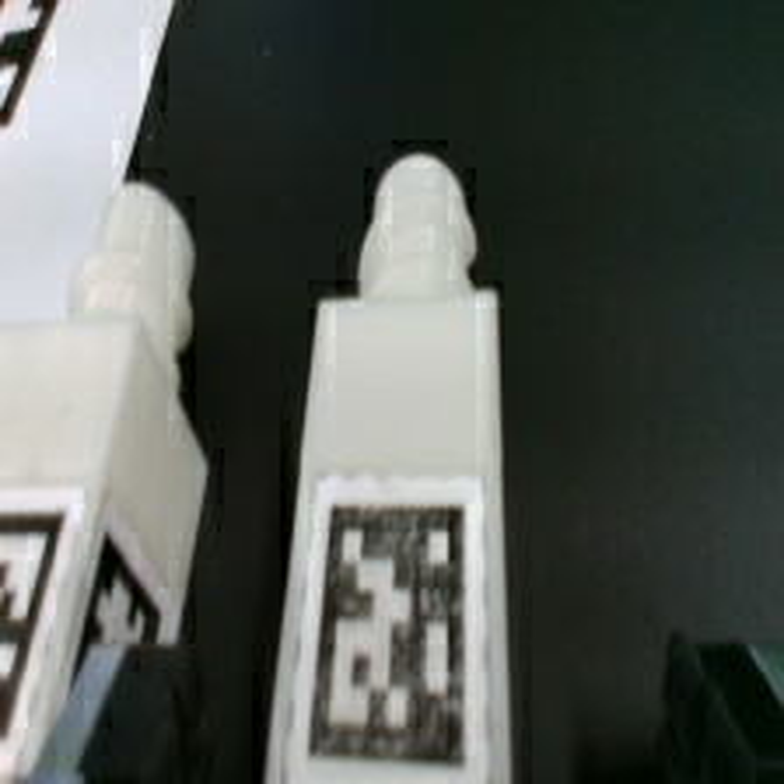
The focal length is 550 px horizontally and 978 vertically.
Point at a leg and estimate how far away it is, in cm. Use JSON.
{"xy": [393, 456], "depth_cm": 7.9}
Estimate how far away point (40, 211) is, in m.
0.155
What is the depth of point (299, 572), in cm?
7.5
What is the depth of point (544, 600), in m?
0.102
